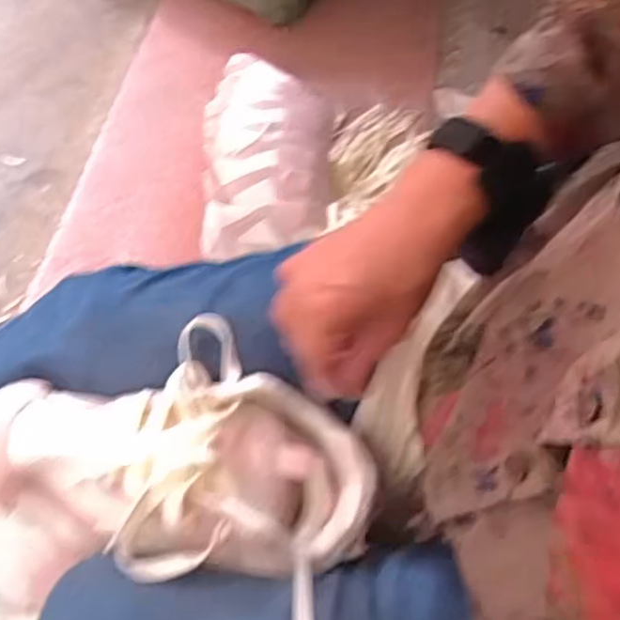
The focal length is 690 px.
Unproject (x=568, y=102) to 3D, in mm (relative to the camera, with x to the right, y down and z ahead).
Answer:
(126, -104, 355)

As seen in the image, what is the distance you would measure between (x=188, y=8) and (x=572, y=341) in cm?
99.2

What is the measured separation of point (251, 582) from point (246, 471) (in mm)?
57

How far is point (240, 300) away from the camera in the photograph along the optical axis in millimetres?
460

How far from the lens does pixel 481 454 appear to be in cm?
38.3

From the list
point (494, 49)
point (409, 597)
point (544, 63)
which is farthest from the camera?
point (494, 49)

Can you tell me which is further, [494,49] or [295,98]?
[494,49]

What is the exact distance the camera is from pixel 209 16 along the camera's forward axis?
1132mm

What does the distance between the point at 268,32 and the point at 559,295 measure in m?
0.971

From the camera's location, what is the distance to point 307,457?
44.1 centimetres

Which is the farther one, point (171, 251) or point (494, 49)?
point (494, 49)

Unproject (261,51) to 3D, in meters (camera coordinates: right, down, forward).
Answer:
(-0.085, -0.460, 1.178)

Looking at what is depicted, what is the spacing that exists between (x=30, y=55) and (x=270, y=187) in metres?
0.559

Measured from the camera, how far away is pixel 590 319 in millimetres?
338

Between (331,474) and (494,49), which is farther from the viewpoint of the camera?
(494,49)

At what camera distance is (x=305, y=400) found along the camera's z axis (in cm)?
45.7

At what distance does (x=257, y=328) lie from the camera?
453 millimetres

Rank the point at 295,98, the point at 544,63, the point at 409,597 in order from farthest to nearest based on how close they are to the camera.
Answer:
1. the point at 295,98
2. the point at 409,597
3. the point at 544,63

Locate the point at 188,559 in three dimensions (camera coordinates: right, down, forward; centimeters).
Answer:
(-6.7, 12.8, 39.2)

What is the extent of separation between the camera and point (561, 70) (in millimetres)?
352

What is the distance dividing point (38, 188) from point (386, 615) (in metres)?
0.800

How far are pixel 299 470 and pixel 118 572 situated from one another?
4.51 inches

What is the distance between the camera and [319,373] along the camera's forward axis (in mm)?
410
